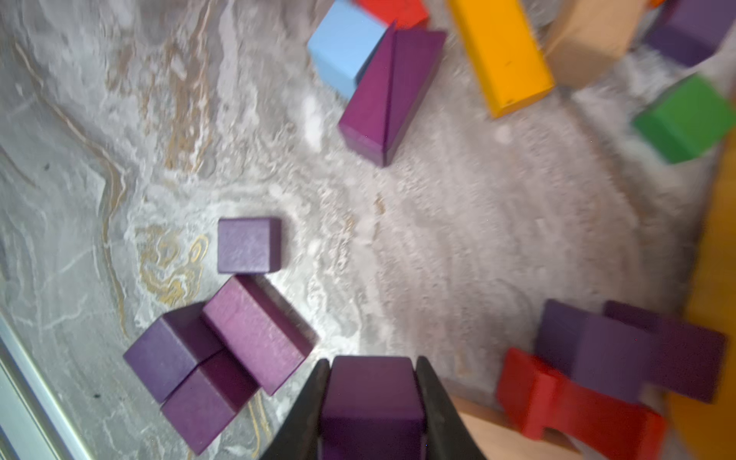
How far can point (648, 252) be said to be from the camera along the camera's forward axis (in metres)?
0.142

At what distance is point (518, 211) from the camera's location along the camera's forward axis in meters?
0.148

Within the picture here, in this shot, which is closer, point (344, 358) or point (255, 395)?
point (344, 358)

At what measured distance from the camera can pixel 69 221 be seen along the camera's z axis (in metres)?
0.168

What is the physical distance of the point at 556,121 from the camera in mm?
149

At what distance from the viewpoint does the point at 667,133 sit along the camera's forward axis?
5.25 inches

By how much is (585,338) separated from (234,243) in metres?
0.177

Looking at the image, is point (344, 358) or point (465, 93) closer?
point (344, 358)

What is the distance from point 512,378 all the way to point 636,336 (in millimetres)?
55

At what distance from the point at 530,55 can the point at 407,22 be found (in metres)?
0.068

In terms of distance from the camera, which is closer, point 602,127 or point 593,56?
point 593,56

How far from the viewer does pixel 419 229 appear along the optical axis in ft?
0.498

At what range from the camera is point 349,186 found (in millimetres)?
156

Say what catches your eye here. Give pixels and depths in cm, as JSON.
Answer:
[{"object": "red block", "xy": [534, 390], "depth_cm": 11.7}, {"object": "purple brick", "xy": [372, 403], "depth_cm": 7.3}]

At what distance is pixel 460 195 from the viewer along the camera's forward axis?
151mm

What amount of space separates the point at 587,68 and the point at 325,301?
18.3 centimetres

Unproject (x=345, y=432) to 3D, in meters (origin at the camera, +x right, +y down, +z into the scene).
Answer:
(-0.006, 0.052, 0.070)

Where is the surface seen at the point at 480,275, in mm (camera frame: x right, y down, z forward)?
(64, 26, 148)
